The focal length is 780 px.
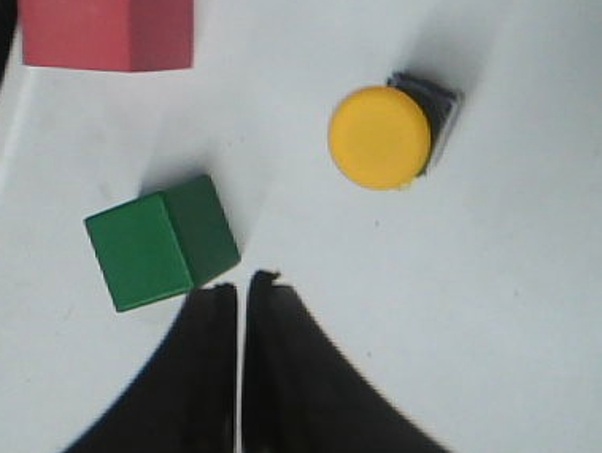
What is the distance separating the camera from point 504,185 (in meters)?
0.345

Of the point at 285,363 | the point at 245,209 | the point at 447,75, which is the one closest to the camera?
the point at 285,363

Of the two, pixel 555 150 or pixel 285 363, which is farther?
pixel 555 150

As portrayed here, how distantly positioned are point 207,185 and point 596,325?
0.611 ft

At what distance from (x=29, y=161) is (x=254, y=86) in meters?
0.151

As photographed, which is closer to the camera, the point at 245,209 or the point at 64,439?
the point at 245,209

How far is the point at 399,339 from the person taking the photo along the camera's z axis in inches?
14.99

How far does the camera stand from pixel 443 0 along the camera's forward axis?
0.334 meters

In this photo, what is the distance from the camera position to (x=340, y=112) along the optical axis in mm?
287

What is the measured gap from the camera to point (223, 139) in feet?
1.281

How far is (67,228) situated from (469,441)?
0.239 metres

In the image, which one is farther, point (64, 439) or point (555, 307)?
point (64, 439)

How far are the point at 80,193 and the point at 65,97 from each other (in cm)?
5.4

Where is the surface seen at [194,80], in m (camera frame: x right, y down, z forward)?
(-0.054, -0.074, 0.388)

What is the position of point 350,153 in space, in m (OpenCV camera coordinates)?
(0.018, -0.027, 0.289)

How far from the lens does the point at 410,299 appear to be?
374mm

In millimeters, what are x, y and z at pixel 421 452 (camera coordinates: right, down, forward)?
(11, 21, 76)

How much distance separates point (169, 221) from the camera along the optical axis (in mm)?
354

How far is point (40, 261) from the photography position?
453 millimetres

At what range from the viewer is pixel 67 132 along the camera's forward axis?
0.424 meters

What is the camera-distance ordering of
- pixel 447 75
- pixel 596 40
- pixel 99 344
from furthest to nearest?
pixel 99 344, pixel 447 75, pixel 596 40

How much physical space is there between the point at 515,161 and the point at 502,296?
6.1cm

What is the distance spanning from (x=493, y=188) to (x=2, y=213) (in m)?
0.283
